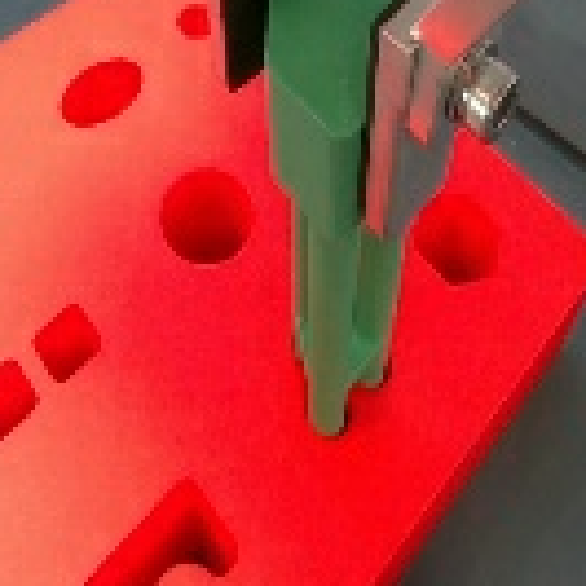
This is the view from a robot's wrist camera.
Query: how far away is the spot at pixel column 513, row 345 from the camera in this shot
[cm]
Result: roughly 24.2 centimetres
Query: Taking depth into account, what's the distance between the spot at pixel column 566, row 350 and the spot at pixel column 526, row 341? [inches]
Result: roughly 2.8 inches
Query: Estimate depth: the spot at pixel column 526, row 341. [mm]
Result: roughly 243 millimetres
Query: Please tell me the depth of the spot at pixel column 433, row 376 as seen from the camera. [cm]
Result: roughly 23.4 centimetres
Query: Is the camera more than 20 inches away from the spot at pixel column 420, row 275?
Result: no
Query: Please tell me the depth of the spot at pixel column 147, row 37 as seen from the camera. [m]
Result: roughly 0.302 metres
